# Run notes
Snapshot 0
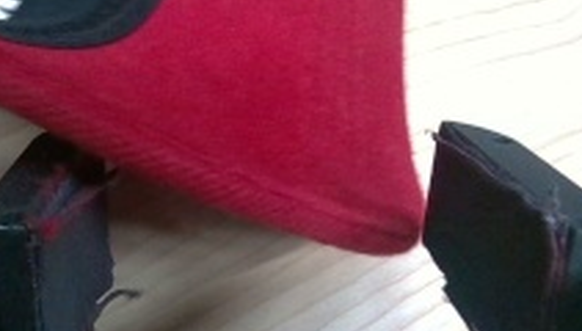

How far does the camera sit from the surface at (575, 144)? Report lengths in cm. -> Maybe 19.6 cm.
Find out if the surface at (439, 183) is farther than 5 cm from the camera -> Yes
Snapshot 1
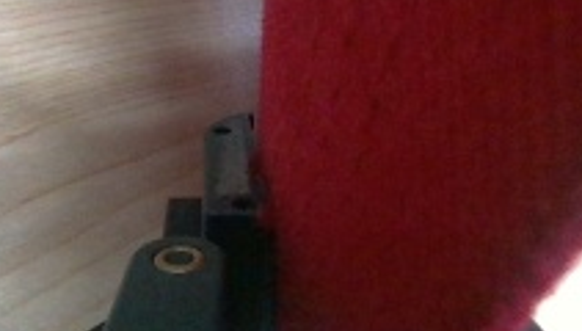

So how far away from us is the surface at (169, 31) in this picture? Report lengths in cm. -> The depth is 14.7 cm.
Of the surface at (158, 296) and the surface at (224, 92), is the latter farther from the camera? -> Yes
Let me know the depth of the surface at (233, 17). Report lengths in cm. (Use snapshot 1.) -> Roughly 15.9 cm from the viewpoint.
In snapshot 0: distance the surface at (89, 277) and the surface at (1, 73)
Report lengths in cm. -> 3.2 cm
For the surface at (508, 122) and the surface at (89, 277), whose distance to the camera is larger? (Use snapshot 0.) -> The farther one is the surface at (508, 122).
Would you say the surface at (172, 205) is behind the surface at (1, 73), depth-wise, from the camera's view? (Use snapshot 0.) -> Yes
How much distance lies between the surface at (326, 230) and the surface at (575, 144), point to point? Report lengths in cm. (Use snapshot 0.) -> I get 12.3 cm.
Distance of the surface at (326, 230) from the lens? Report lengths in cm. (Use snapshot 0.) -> Somewhere near 10.5 cm.
